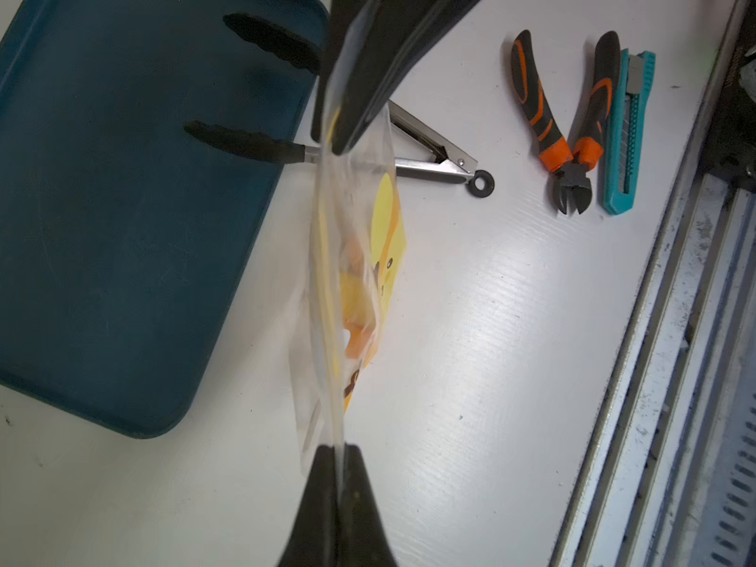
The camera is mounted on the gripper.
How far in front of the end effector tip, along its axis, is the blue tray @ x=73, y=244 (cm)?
18.5 cm.
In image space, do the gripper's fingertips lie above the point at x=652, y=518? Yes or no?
Yes.
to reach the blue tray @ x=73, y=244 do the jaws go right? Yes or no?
No.
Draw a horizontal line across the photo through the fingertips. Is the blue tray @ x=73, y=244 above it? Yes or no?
Yes.
